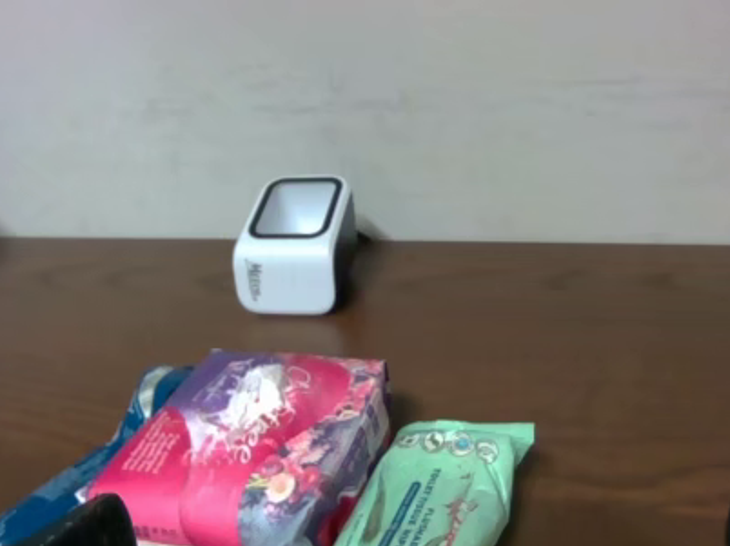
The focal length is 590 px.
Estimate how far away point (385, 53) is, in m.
0.530
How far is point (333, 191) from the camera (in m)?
0.517
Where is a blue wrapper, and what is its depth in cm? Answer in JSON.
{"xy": [20, 517], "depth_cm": 28.7}
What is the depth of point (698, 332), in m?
0.440
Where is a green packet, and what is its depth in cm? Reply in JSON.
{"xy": [425, 525], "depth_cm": 26.6}
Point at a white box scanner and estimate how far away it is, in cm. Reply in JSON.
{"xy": [300, 234], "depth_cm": 48.2}
